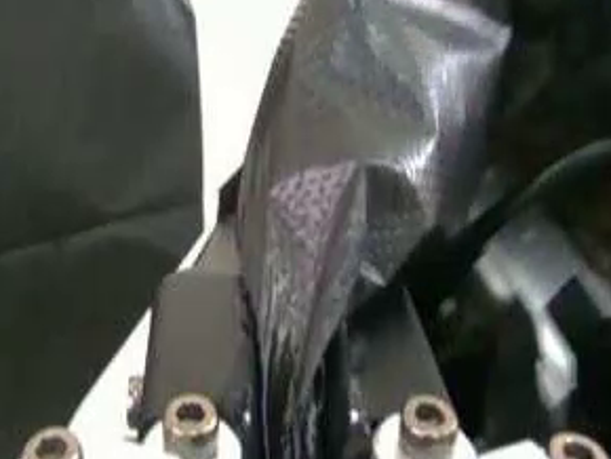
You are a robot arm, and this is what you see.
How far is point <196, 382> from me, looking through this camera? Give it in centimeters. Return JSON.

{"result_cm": 9.5}

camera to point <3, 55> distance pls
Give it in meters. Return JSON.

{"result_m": 0.363}

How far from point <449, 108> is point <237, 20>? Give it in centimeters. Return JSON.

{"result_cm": 38.3}

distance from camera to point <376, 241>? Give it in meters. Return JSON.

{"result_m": 0.108}

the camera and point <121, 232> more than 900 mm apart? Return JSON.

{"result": false}

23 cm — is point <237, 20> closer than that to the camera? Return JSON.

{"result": false}

